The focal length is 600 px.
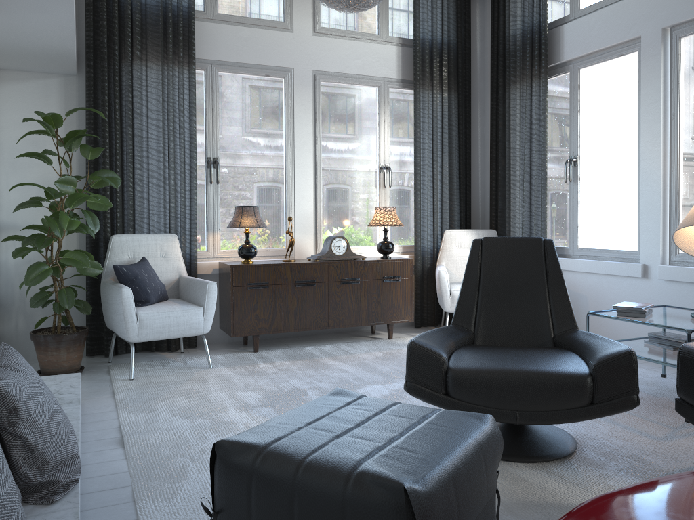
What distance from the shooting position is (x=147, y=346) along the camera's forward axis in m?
4.16

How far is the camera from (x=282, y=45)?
15.1 ft

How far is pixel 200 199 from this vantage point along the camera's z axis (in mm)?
4407

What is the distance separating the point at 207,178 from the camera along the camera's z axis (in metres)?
4.39

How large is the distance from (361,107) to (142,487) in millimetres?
3546

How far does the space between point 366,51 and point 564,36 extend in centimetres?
152

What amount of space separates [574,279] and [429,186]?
53.8 inches

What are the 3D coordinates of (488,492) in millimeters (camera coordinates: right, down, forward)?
(350, 637, 1488)

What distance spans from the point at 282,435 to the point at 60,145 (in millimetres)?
2820

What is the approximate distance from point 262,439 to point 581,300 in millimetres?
3487

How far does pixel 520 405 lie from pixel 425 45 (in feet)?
11.7

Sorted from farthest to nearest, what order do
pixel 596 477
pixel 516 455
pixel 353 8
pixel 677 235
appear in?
pixel 353 8, pixel 677 235, pixel 516 455, pixel 596 477

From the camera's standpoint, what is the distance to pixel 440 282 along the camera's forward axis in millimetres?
4476

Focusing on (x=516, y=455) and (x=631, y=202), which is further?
(x=631, y=202)

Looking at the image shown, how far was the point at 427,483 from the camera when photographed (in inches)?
48.9

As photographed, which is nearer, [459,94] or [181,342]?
[181,342]

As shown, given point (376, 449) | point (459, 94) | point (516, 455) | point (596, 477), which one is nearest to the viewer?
point (376, 449)

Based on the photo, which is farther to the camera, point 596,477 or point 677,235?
point 677,235

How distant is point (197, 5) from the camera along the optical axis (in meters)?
4.37

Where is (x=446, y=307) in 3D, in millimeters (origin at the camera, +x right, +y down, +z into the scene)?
(745, 536, 4477)

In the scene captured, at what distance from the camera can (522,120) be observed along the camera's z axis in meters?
4.73

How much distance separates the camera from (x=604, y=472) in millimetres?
2121

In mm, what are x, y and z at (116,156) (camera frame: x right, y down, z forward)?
(-1535, -533, 4007)
